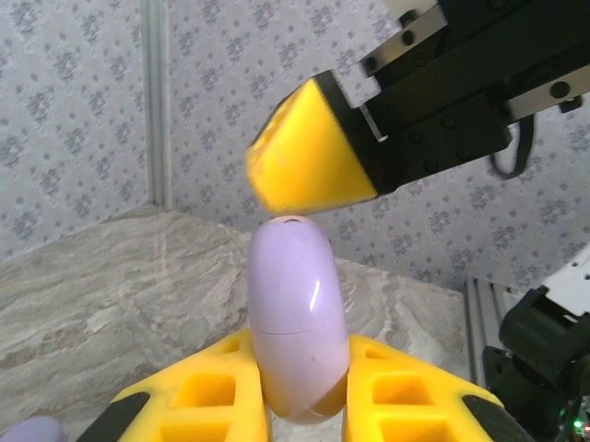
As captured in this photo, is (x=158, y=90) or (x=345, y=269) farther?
(x=158, y=90)

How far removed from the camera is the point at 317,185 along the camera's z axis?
13.6 cm

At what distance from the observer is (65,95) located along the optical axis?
632 millimetres

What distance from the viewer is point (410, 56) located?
0.154 metres

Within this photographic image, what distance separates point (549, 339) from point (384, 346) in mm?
355

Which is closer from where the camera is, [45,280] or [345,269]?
[45,280]

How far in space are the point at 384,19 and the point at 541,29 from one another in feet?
1.914

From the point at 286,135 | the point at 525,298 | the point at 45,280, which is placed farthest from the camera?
the point at 45,280

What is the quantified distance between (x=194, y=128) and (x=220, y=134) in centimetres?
7.0

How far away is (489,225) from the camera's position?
66.5 centimetres

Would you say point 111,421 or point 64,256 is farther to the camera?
point 64,256

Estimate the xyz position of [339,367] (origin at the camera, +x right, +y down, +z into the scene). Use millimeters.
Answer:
(8, 29, 70)

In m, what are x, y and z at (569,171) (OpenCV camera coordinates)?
(0.448, -0.083, 0.595)

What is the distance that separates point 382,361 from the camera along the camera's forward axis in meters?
0.074

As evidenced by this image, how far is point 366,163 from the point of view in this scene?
6.30 inches

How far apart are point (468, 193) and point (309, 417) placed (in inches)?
26.41

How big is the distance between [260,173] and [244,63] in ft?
2.259

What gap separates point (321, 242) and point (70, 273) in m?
0.612

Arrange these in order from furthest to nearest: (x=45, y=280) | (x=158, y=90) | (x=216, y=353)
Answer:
1. (x=158, y=90)
2. (x=45, y=280)
3. (x=216, y=353)

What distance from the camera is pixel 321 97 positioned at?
0.150 m

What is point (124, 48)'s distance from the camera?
72.2 cm

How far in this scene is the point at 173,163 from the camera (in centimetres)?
87.4

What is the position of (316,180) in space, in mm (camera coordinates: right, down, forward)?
(6, -16, 137)
